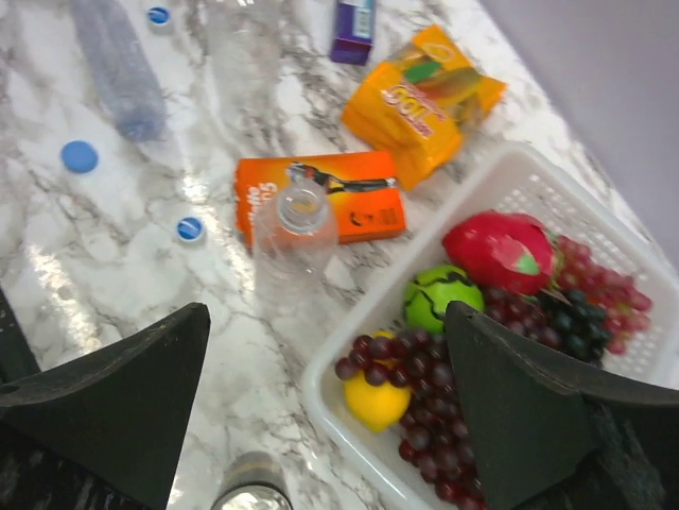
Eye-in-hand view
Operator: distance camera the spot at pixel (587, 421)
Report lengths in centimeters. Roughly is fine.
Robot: The depth is 6cm.
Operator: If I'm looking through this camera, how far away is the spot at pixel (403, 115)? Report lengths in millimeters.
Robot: Depth: 458mm.
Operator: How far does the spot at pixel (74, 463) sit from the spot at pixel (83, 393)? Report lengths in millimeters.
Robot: Roughly 12mm.
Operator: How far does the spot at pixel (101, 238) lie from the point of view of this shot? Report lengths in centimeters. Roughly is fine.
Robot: That's 42cm.
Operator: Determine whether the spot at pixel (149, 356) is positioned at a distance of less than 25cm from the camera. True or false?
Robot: True.
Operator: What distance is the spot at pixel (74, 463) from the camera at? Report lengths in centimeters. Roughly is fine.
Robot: The depth is 8cm.
